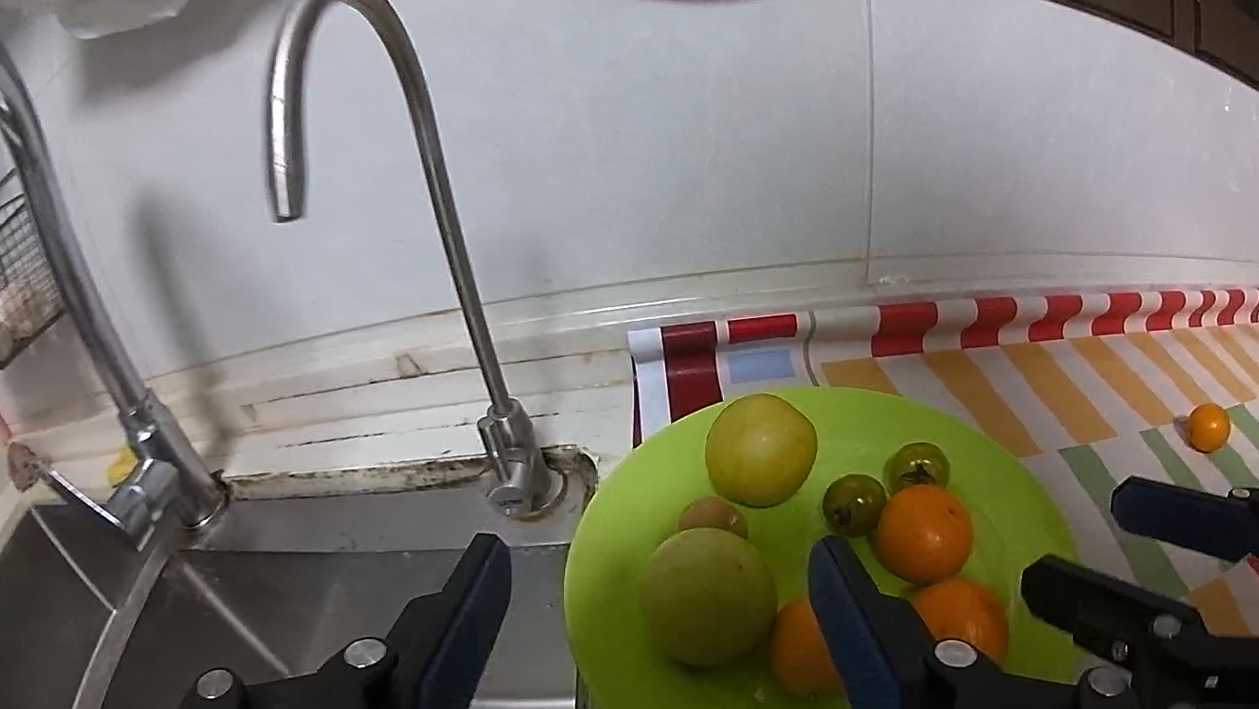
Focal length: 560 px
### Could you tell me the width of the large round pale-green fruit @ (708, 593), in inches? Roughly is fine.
approx. 2 in

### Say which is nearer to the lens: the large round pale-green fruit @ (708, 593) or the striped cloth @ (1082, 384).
the large round pale-green fruit

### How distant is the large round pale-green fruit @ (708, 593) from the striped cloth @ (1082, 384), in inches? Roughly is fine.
approx. 12 in

